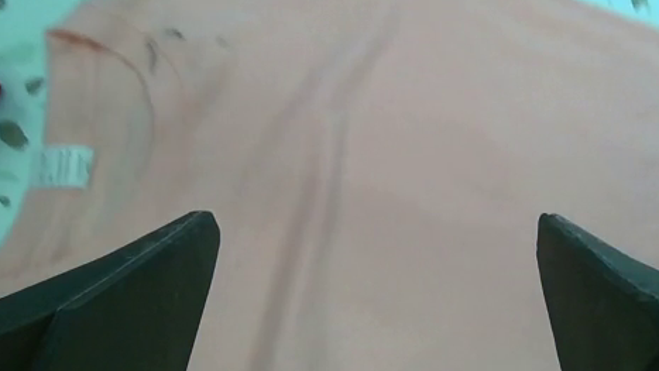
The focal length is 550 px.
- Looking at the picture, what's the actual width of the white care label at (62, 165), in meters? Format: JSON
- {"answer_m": 0.032}
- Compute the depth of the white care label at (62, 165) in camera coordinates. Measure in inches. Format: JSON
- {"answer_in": 13.1}
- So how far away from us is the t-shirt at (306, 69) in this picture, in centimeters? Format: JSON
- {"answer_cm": 39.0}
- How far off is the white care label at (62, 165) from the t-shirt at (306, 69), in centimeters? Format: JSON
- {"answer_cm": 16.4}
